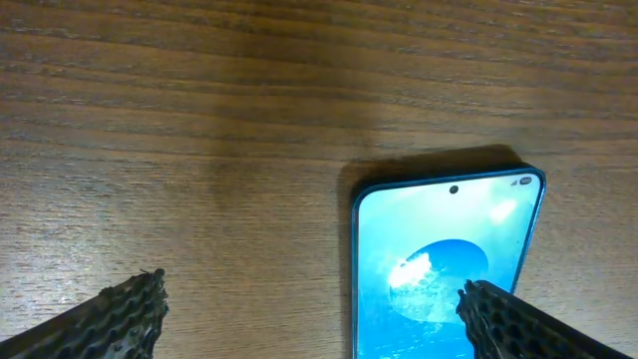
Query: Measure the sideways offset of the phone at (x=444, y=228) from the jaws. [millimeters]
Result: Best guess: 49 millimeters to the right.
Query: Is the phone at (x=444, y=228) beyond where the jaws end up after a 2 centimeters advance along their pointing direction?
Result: yep
